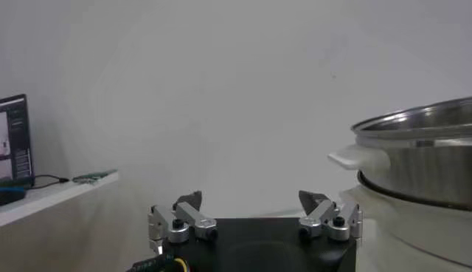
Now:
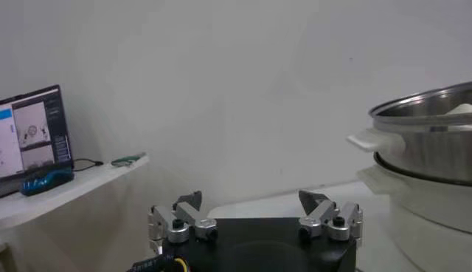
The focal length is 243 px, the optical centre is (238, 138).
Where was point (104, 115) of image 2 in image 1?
[75, 128]
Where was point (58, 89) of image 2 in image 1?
[24, 99]
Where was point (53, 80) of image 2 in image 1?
[21, 89]
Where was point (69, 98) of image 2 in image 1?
[36, 109]
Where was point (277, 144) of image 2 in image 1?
[259, 162]
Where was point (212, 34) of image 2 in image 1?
[193, 47]
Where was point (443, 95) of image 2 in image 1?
[427, 113]
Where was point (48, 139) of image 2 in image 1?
[7, 152]
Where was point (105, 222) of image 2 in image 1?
[68, 246]
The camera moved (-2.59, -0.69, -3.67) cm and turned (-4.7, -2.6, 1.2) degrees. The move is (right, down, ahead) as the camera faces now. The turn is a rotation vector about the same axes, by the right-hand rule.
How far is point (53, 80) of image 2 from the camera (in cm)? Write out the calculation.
Match in image 1: (21, 89)
Lens distortion: small
Without the rotation = (21, 89) rotated by (4.7, 2.6, -1.2) degrees = (35, 75)
Shift in x = 35 − 53 = -18 px
Pixels from centre = 35 − 238 = -203 px
Depth = (focal length × move right − pixels from centre × move ahead) ÷ shift = (243 × (-2.59) − (-203) × (-3.67)) ÷ (-18) = (-629.37 − 745.01) ÷ (-18) = -1374.38 ÷ (-18) = 76.4 cm
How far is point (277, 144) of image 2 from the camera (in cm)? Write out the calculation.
Match in image 1: (259, 162)
Lens distortion: small
Without the rotation = (259, 162) rotated by (4.7, 2.6, -1.2) degrees = (270, 141)
Shift in x = 270 − 277 = -7 px, too small to triangulate
Depth by eye ≈ 68.9 cm
